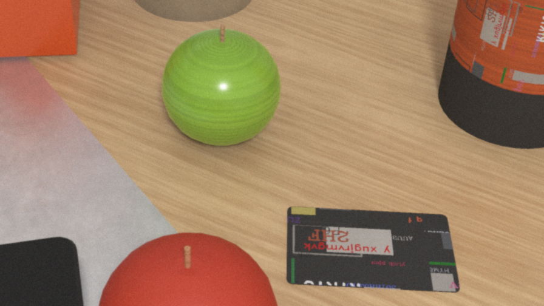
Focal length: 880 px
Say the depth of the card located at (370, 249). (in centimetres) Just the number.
44.9
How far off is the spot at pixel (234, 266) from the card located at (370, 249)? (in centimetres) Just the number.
12.0
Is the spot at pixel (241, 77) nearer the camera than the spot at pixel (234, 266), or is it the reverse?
spot at pixel (234, 266)
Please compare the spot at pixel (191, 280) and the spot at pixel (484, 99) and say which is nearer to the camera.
spot at pixel (191, 280)
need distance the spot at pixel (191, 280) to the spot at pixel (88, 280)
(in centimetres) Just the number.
10.4
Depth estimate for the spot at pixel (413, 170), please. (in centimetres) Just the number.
49.9
